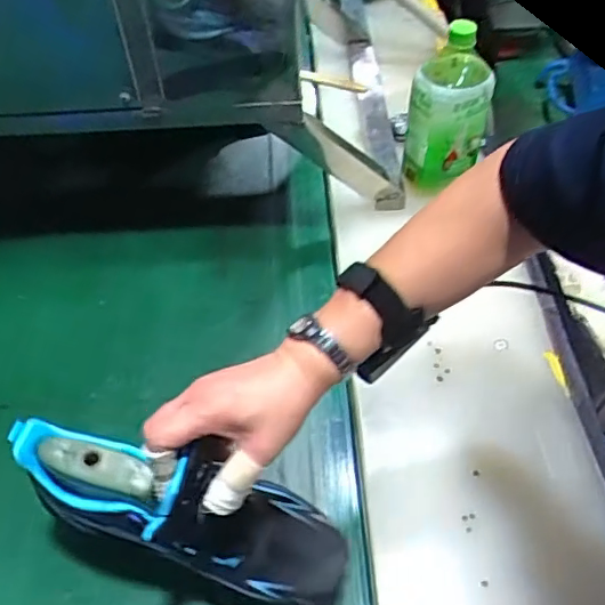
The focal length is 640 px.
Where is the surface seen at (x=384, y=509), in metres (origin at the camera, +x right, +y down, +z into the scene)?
(0.079, 0.201, 0.622)

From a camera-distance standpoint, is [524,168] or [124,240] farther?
[124,240]

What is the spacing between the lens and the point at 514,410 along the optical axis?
670mm

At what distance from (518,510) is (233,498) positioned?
0.977 feet

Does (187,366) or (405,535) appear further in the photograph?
(187,366)

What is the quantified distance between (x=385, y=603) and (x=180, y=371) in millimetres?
348

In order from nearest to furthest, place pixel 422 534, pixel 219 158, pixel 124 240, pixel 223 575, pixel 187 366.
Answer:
pixel 223 575 → pixel 422 534 → pixel 187 366 → pixel 124 240 → pixel 219 158

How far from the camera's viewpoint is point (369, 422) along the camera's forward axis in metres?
0.68

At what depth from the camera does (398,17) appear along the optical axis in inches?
45.68

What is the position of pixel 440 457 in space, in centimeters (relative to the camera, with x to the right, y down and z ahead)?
(13.8, 15.5, 64.5)

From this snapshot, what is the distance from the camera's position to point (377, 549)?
1.961 feet

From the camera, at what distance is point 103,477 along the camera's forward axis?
0.49 m

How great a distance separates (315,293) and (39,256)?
37.7 cm

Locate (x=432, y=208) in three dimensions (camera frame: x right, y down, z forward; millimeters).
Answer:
(93, -68, 462)

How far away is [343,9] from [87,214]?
0.56 metres

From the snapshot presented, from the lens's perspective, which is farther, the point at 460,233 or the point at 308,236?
the point at 308,236

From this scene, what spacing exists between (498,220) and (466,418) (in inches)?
11.29

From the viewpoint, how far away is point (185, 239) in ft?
2.86

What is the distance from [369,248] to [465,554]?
43.1 centimetres

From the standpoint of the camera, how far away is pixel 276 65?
114.8cm

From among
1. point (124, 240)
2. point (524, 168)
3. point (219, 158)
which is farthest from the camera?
point (219, 158)

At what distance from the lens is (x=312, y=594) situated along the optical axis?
525 millimetres

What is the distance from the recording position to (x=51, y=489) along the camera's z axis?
1.630 feet
